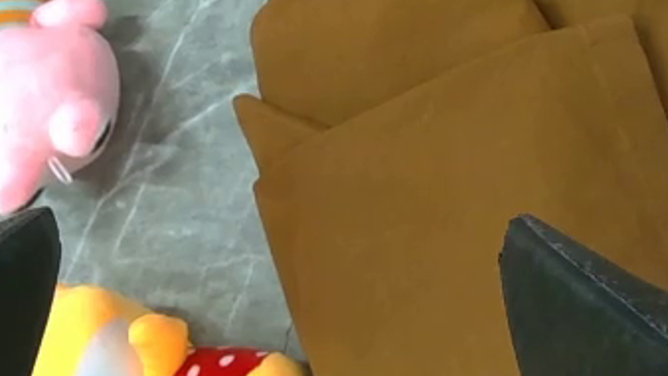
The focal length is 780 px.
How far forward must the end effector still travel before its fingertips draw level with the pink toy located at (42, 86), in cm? 24.4 cm
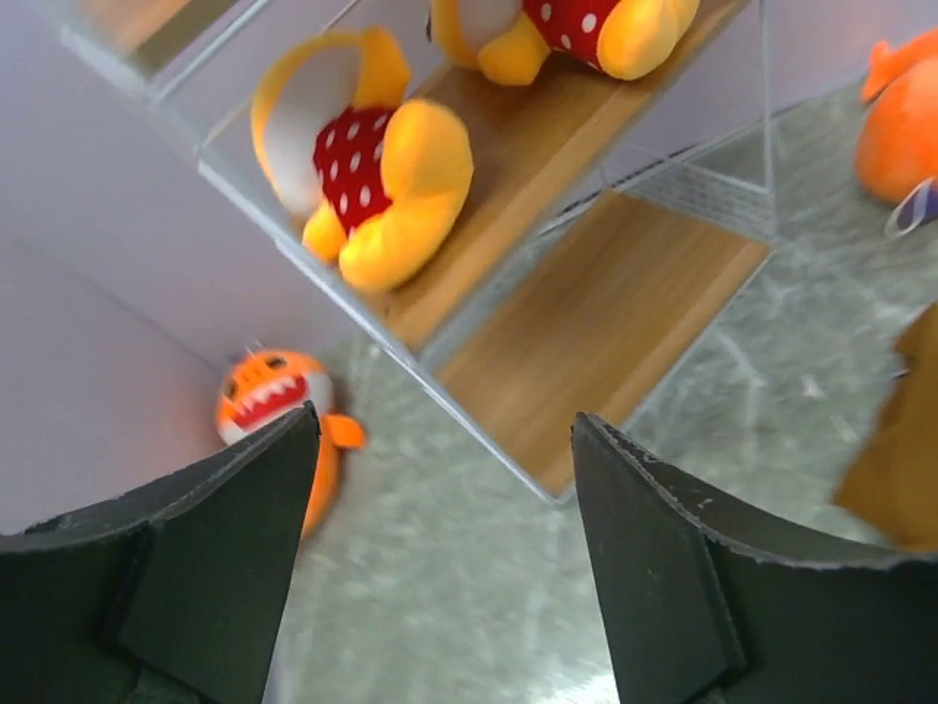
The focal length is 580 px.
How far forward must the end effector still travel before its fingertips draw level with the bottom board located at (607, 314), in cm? 29.4 cm
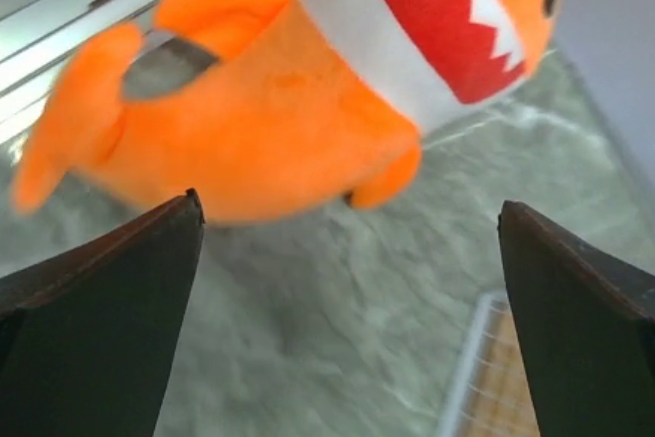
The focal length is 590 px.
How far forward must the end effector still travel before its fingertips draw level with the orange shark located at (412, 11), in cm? 7.2 cm
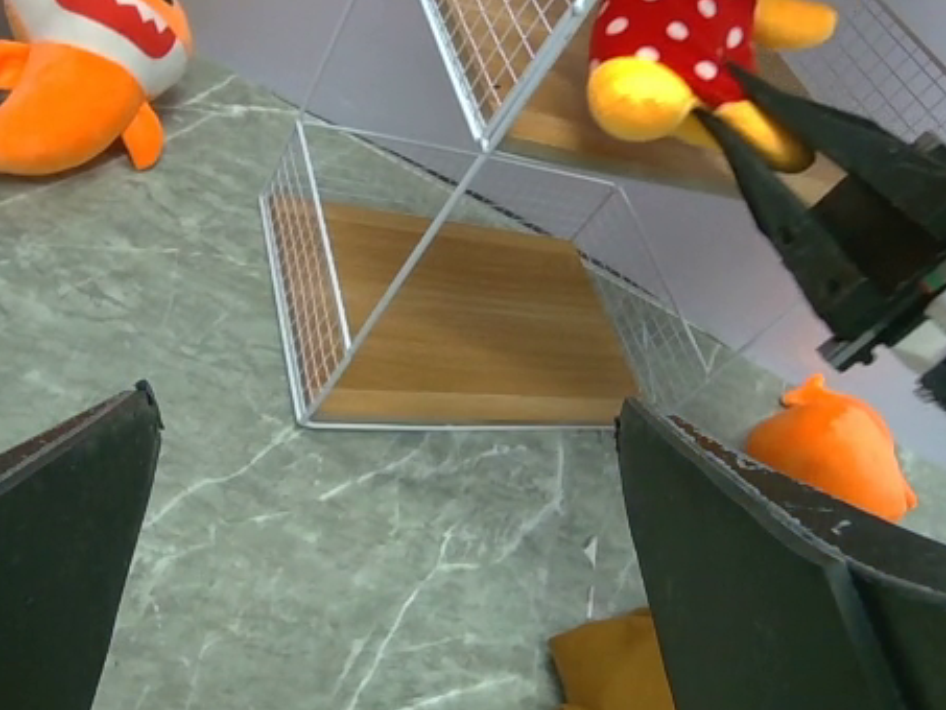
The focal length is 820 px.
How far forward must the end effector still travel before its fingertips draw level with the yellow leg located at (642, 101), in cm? 19.0 cm
